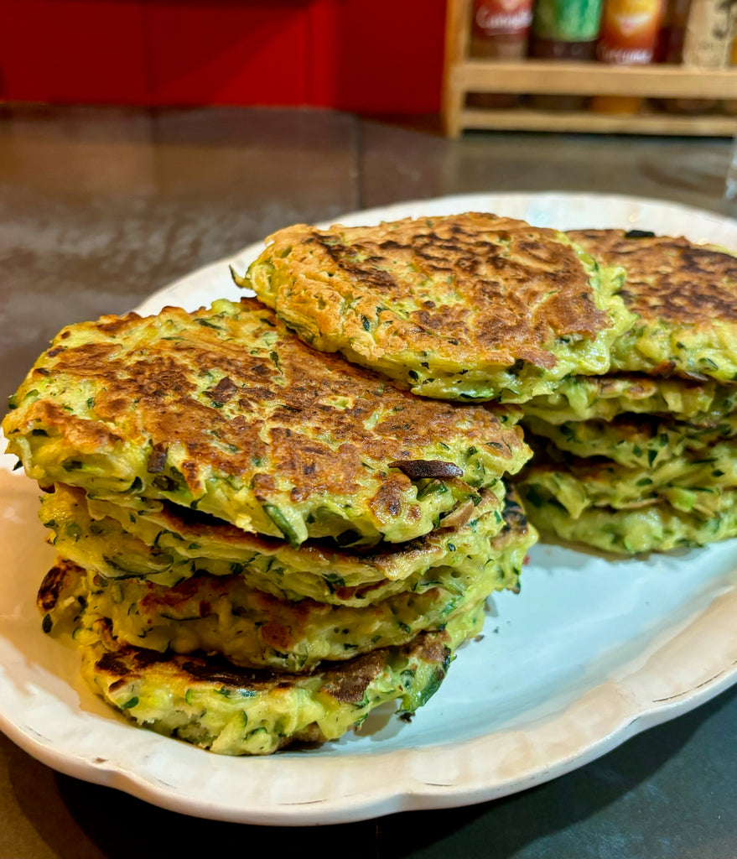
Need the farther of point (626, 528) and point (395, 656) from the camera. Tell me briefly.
I think point (626, 528).
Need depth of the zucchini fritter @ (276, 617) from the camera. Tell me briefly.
Roughly 25.4 cm from the viewpoint.
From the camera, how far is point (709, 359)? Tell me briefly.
About 28.5 cm from the camera.
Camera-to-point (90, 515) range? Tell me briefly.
Roughly 25.0 cm from the viewpoint.
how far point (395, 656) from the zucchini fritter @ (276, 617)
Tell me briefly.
~2.9 cm
